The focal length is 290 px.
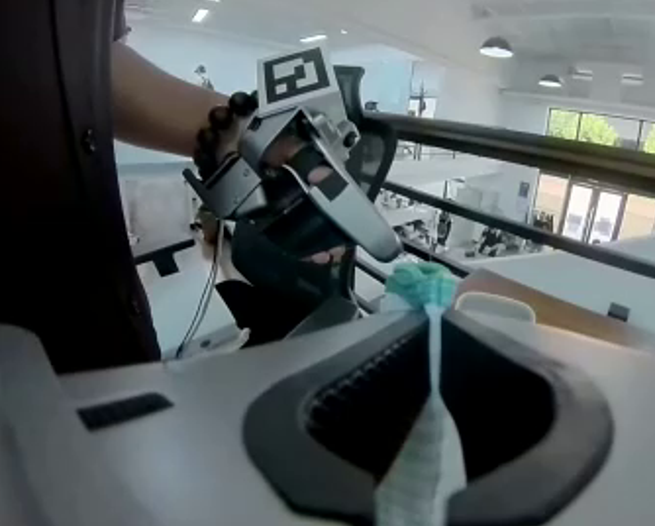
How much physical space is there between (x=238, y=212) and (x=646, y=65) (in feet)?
23.673

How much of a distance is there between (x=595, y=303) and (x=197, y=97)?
2.461 m

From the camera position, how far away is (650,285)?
1.260 m

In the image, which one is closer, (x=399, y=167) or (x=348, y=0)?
(x=348, y=0)

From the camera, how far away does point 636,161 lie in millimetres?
327

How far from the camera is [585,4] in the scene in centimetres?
215.0

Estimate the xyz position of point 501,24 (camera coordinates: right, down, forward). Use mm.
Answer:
(3164, -4581, 3756)

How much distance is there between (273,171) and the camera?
231mm

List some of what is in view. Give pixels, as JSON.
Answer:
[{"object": "pale label", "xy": [420, 464]}]

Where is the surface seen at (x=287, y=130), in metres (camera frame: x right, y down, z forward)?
(-0.034, -0.095, 0.211)

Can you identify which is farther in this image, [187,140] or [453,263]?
[453,263]

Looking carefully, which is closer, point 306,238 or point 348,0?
point 306,238

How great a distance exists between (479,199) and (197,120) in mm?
7898

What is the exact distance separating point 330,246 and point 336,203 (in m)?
0.051

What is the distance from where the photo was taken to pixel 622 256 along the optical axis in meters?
0.430

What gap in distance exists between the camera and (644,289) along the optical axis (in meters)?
1.302

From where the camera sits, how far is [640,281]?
1.314 m

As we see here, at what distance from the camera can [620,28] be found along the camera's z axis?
7.084 ft
